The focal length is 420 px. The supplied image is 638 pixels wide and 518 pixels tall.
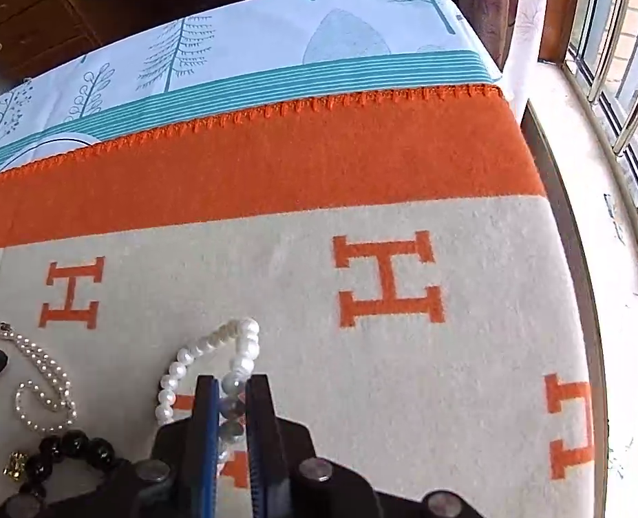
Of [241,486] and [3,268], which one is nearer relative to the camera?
[241,486]

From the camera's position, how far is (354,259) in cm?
19.6

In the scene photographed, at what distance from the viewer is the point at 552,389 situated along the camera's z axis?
0.156 m

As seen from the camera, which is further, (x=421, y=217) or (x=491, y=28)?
(x=491, y=28)

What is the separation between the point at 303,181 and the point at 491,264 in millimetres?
104

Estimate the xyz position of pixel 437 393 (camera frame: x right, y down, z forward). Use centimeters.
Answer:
(5.1, 5.4, 16.4)

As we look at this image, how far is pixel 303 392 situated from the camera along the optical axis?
0.568ft

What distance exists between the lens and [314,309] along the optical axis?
189mm

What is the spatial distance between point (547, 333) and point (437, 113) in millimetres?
132

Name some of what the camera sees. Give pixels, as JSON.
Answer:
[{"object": "pearl bracelet", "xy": [222, 354]}]

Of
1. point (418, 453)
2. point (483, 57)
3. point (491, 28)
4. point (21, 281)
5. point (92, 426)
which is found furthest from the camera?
point (491, 28)

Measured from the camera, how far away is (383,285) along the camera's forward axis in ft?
0.618

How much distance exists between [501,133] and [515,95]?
49.9cm

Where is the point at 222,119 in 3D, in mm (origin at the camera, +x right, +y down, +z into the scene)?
(-57, -88, 248)

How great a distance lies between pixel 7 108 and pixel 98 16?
79.6cm

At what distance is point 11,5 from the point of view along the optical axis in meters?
0.740

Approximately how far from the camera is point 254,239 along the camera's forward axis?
0.686 ft

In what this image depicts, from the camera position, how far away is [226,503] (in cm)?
15.5
